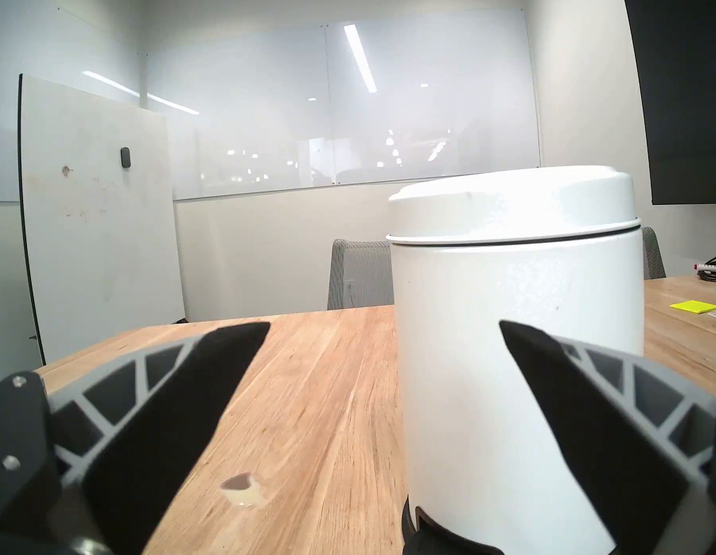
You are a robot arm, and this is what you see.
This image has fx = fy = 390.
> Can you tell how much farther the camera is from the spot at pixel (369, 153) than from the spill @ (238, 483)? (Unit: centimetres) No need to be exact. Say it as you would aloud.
two hundred thirty-three centimetres
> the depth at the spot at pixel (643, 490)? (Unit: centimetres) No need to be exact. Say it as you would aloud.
six centimetres
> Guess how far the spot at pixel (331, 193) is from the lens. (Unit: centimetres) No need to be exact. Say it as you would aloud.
two hundred eighty centimetres
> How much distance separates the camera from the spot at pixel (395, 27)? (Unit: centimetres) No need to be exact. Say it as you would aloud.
two hundred fifty-six centimetres
